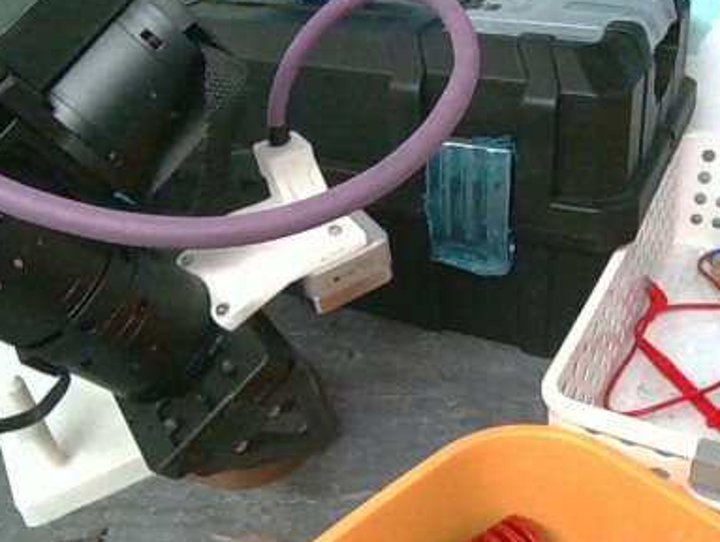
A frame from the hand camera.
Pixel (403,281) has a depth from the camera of 44.1 centimeters.
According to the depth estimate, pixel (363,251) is 29.8 centimeters from the camera.
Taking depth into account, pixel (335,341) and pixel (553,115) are 20.3 centimeters apart.
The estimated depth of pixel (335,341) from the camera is 46.2 centimeters.
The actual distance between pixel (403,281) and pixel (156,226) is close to 27.8 centimeters.
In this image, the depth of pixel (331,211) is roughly 18.8 centimeters.
